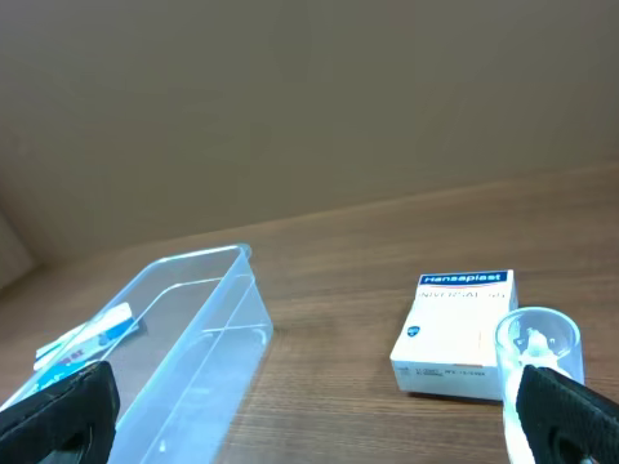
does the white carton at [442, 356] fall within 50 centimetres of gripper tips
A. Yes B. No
A
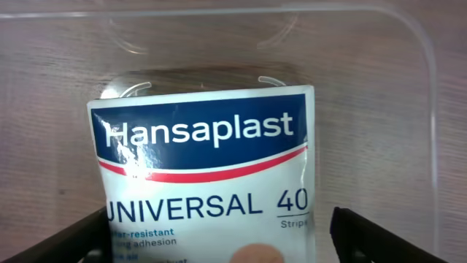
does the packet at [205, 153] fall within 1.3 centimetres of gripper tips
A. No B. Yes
A
